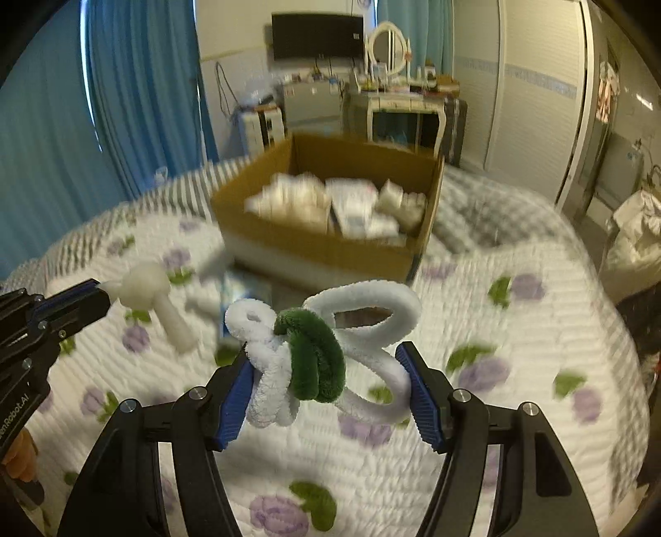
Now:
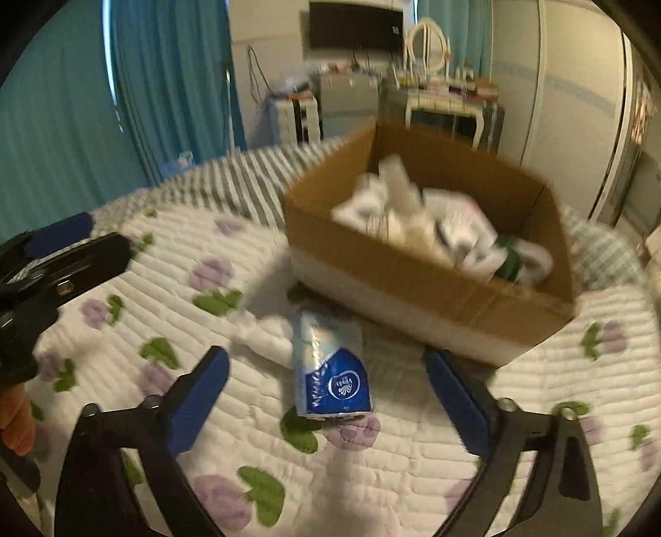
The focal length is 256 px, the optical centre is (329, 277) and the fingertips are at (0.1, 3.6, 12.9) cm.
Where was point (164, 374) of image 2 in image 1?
[142, 330]
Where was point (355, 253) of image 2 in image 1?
[260, 231]
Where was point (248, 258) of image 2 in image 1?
[201, 245]
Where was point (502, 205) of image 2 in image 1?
[407, 185]
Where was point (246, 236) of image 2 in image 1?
[200, 231]
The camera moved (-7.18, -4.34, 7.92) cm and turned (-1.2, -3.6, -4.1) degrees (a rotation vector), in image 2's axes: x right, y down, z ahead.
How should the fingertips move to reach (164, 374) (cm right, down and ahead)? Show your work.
Same point in image 1: (142, 330)
Lens distortion: too large to triangulate
Estimated depth ≈ 17.8 cm
Right of the camera ≈ -14.4 cm
Down from the camera ≈ 8.5 cm
Offset = (right, down, depth) - fingertips = (-14.4, 8.5, 17.8) - (0.1, 3.6, 12.9) = (-14.5, 4.9, 4.9) cm
Is that point where the fingertips would close? no
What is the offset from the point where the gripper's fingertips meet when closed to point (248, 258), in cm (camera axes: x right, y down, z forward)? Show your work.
Same point in image 1: (201, 245)
Lens distortion: too large to triangulate
Estimated depth ≈ 26.2 cm
Right of the camera ≈ -8.6 cm
Down from the camera ≈ -2.0 cm
Offset = (right, down, depth) - fingertips = (-8.6, -2.0, 26.2) - (0.1, 3.6, 12.9) = (-8.7, -5.6, 13.3) cm
Is that point where the fingertips would close? no
